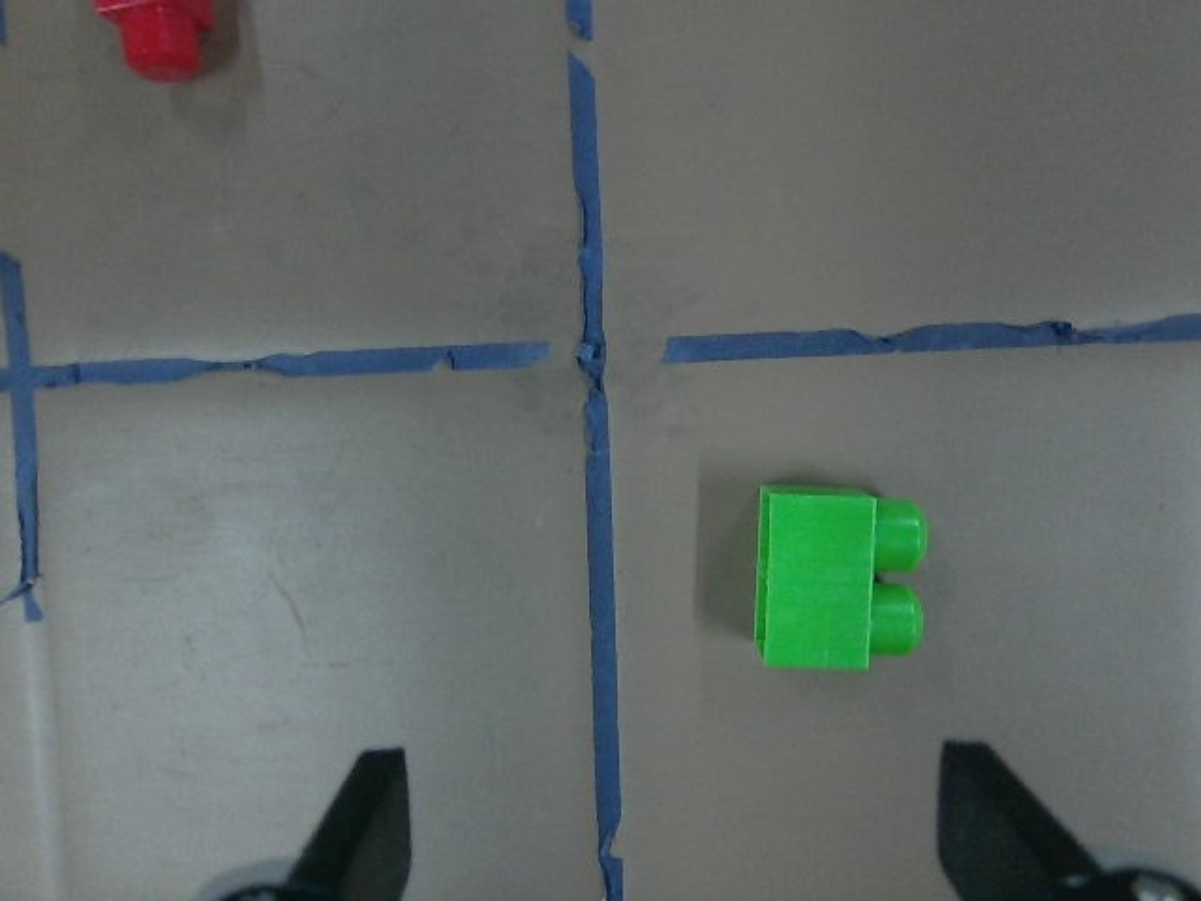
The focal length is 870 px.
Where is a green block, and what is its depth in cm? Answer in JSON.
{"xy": [836, 580], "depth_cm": 31.1}
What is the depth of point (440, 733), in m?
0.36
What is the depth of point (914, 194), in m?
0.33
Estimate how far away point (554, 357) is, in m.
0.34
